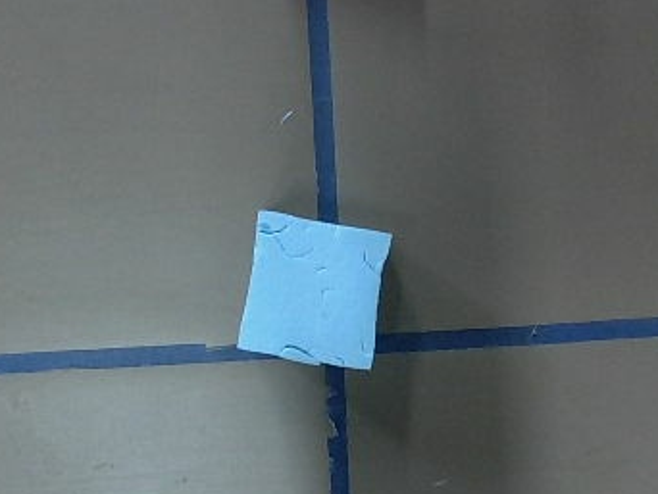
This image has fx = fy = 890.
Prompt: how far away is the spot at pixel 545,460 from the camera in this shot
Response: about 449 millimeters

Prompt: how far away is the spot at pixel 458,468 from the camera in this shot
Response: about 447 millimeters

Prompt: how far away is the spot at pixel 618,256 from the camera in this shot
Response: about 447 millimeters

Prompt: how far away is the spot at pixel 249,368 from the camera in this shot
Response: about 442 millimeters

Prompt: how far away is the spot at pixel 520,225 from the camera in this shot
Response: about 445 millimeters

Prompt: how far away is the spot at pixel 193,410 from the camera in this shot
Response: about 442 millimeters

